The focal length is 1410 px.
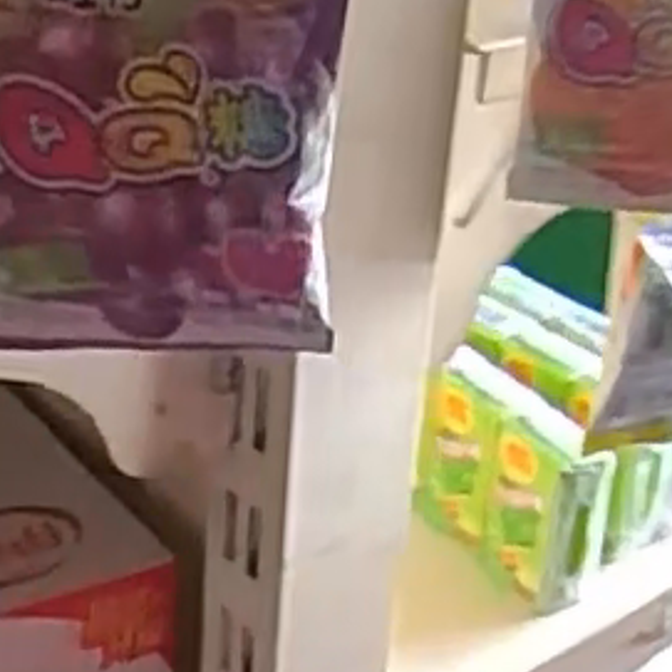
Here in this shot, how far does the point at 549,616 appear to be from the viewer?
2.250 feet

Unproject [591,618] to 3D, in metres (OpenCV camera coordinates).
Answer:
(0.126, 0.140, 0.684)

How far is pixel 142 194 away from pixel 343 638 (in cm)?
21.5

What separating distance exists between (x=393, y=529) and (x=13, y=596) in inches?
5.29

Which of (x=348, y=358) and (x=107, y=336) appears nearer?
(x=107, y=336)

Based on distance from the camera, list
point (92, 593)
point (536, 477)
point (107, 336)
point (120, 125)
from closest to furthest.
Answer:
1. point (120, 125)
2. point (107, 336)
3. point (92, 593)
4. point (536, 477)

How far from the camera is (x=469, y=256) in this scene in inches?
20.20

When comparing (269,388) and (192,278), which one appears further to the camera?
(269,388)

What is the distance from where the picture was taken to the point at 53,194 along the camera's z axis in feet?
1.118

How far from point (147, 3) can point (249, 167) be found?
0.138 feet

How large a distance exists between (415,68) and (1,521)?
0.785ft

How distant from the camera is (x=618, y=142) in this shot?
0.444m

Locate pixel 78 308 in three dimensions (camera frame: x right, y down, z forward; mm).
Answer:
(-64, -7, 362)

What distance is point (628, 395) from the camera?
548 mm

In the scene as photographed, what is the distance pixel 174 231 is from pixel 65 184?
2.7 cm

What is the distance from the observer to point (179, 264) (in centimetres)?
34.4

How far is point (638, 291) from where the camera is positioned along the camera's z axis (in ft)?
1.734

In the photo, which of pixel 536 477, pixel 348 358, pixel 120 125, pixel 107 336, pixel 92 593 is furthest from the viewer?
pixel 536 477

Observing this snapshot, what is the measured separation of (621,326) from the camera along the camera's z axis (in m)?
0.536

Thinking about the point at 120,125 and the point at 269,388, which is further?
the point at 269,388

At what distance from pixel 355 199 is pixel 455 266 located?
103 mm

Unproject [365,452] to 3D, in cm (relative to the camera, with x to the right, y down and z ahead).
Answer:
(1.0, 3.8, 45.4)

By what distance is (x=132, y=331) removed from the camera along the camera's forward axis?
1.205 ft
